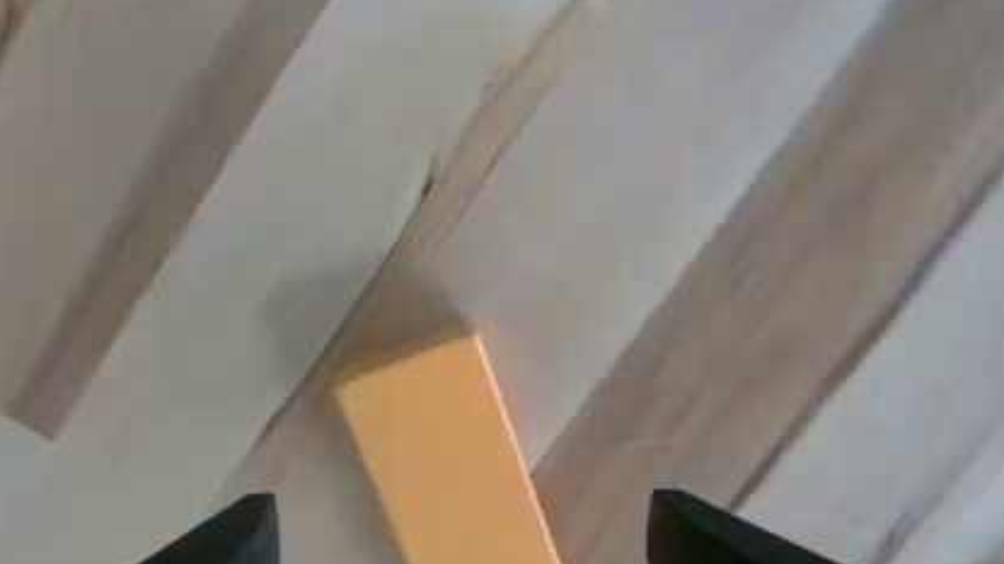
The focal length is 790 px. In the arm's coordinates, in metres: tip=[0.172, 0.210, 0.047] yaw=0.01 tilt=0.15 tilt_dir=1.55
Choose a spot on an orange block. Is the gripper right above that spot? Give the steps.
Orange block: at (422, 407)
Going straight down, the gripper lands at: (448, 429)
Error right in the image ≈ -0.006 m
Error up in the image ≈ 0.004 m
Image right, in the arm's axes = (cos(yaw), sin(yaw)) = (cos(0.01), sin(0.01)) = (1.000, 0.010)
Image up, in the arm's axes = (-sin(yaw), cos(yaw)) = (-0.010, 1.000)
Move = error right × image right + error up × image up = -0.006 × (1.000, 0.010) + 0.004 × (-0.010, 1.000) = (-0.006, 0.004) m
Goal = tip + move = (0.172, 0.210) + (-0.006, 0.004) = (0.166, 0.214) m
Distance to move = √((-0.006)² + 0.004²) = 0.007 m
Lined up (within 0.02 m)? 0.007 < 0.02, so yes
